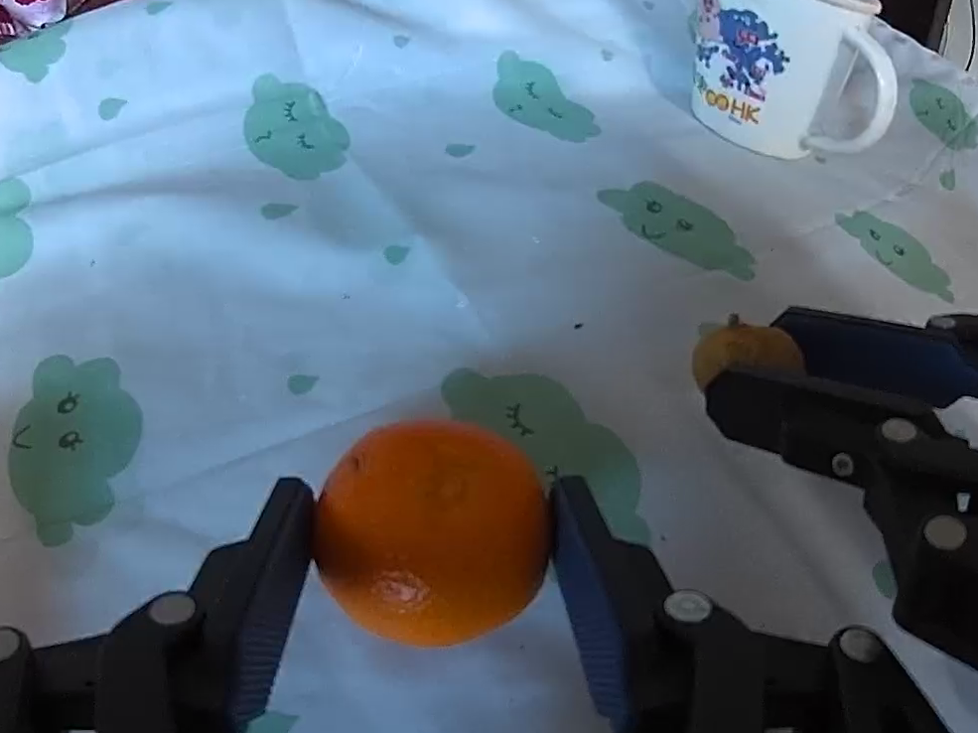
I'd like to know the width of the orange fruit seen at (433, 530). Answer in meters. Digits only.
0.043
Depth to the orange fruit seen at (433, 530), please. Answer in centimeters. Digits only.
10.0
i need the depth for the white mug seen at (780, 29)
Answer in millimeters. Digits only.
214
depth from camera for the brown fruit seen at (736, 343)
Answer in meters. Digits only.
0.130
